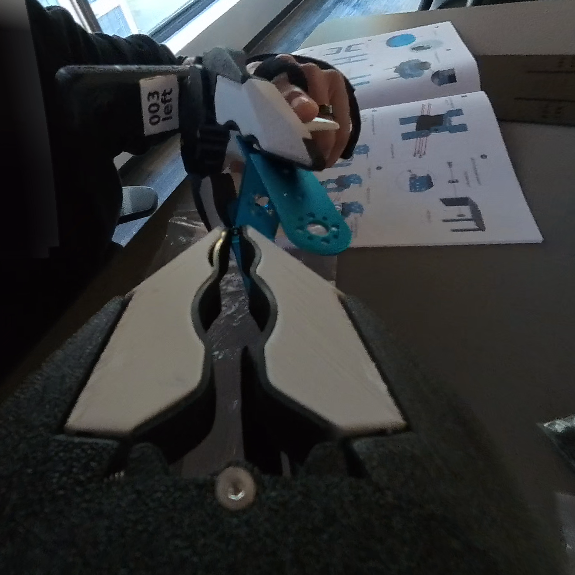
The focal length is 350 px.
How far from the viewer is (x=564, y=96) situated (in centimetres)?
37.4

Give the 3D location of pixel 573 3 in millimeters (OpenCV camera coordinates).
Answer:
(357, -363, 476)

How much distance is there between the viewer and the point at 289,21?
8.541 ft

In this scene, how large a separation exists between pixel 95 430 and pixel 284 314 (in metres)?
0.05

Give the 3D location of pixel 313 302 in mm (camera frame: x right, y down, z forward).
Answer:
(6, 3, 95)

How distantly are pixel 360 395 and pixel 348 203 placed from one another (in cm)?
28.5

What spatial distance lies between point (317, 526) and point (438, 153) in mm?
371

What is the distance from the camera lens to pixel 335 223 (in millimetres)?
132

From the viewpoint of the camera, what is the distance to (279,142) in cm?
14.5

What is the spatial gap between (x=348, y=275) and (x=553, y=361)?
13.3cm

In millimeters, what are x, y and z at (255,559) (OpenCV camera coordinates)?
(-5, 34, 47)

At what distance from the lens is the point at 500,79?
1.342 ft

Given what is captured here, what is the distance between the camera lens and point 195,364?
0.07m

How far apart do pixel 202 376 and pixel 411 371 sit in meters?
0.04

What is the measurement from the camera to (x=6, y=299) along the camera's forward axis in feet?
0.91

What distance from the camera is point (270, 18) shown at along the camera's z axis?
2494 mm

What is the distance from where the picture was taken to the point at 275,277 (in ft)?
0.34
